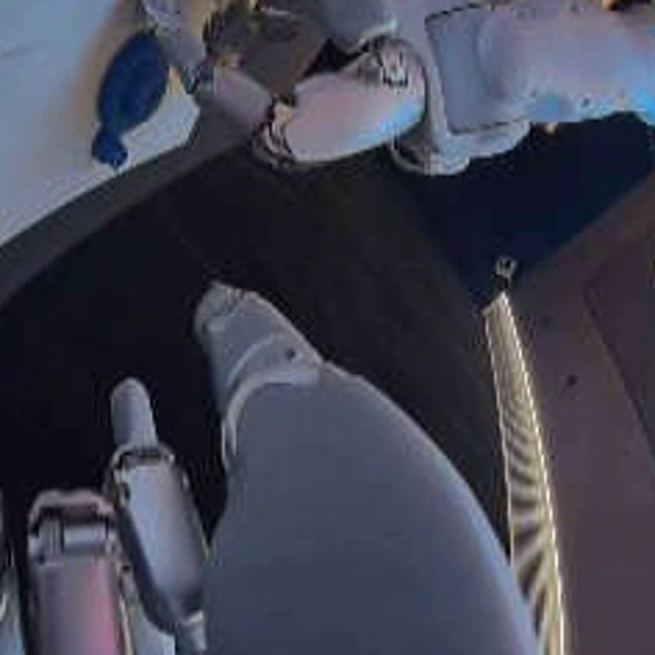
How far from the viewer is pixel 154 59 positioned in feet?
0.698

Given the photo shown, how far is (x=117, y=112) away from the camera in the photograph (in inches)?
8.44

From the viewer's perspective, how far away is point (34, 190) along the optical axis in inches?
7.43

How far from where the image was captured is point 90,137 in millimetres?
219

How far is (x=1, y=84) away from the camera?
12.1 centimetres

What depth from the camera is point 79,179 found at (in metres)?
0.235

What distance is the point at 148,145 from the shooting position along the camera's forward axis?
32.0 cm

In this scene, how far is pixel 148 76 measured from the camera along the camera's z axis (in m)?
0.217

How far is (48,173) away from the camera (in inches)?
7.68
